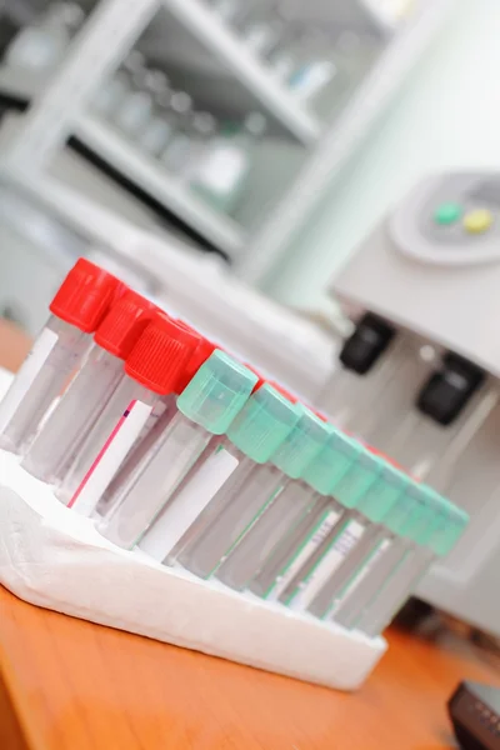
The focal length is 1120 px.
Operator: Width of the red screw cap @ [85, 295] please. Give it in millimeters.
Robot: Approximately 18 millimeters
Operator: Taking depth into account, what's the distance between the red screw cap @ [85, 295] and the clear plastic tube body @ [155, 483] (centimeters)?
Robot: Approximately 5.6 centimeters
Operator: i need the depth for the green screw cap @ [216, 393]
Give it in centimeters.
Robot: Approximately 30.2 centimeters
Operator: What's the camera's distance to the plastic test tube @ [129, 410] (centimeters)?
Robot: Approximately 30.5 centimeters
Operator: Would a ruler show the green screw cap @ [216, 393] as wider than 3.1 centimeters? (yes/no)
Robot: No
